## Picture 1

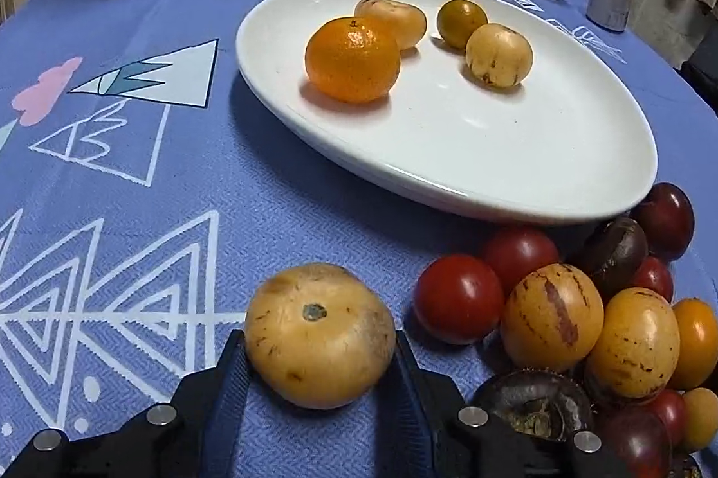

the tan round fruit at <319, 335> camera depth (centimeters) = 10.0
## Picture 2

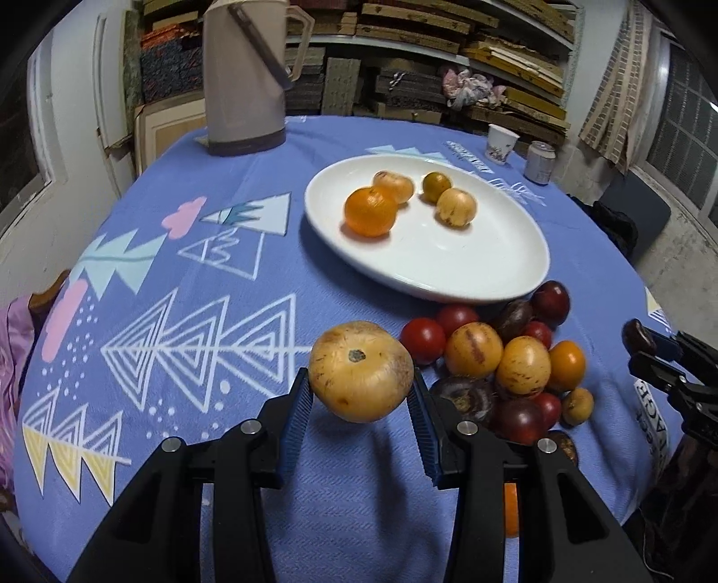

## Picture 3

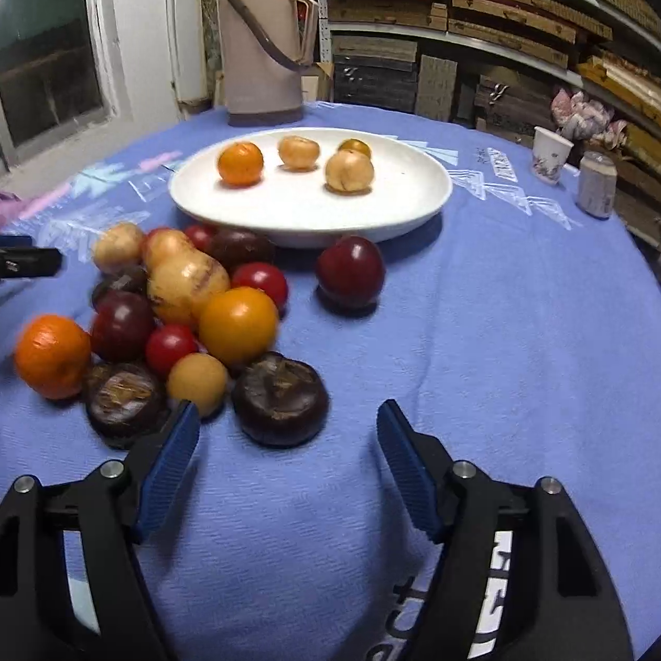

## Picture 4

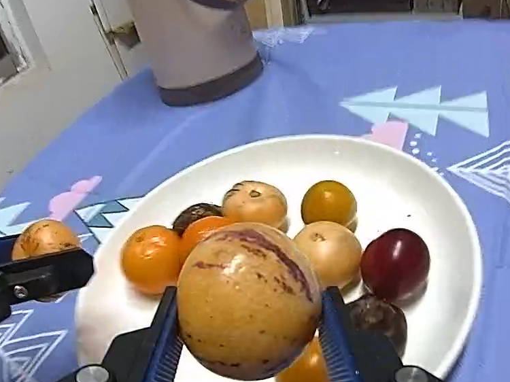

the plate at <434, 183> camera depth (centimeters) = 26.0
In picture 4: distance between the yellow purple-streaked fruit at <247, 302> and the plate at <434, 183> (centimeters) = 20.5
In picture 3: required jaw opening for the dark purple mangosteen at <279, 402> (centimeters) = 4.0
